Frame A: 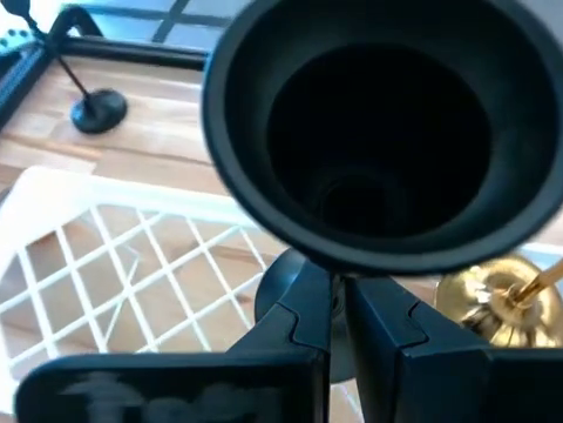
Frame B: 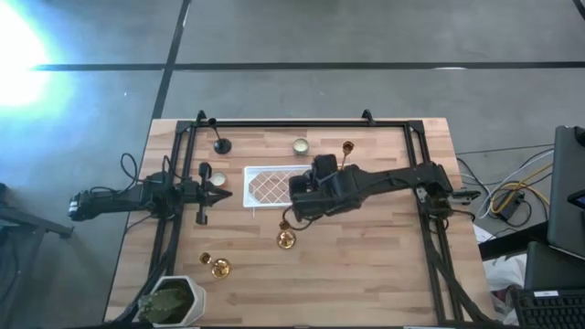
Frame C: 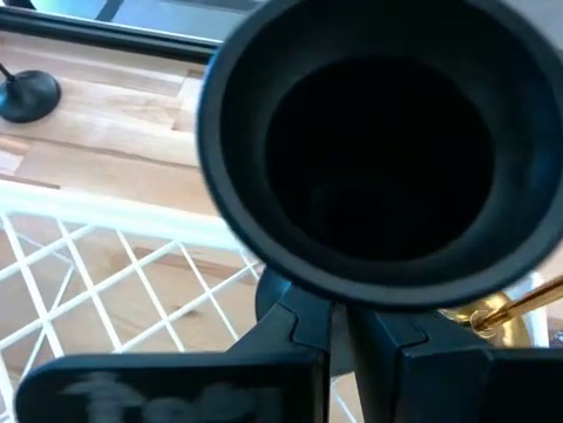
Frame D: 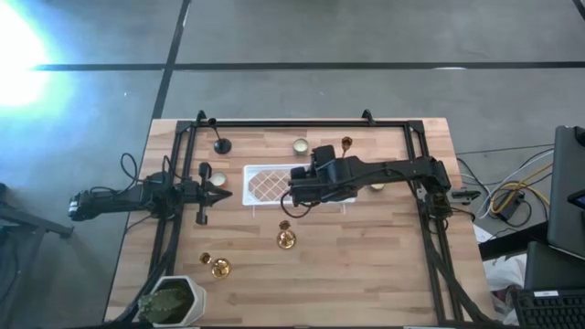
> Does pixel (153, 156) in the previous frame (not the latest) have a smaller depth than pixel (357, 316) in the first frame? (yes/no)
no
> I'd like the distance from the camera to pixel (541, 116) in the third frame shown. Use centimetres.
5.8
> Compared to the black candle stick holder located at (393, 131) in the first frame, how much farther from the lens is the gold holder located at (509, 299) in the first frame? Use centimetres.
8.9
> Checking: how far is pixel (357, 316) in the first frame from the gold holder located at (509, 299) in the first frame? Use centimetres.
13.5
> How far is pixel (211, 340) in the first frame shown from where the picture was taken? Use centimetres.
35.4
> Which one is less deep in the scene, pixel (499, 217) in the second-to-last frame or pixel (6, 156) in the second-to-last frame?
pixel (499, 217) in the second-to-last frame
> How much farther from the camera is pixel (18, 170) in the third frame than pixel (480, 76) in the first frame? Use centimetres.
33.9
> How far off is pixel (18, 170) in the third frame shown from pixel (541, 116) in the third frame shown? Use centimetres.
46.8
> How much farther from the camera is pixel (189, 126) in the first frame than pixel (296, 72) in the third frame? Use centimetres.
39.7
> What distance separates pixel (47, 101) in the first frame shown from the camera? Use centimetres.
52.4
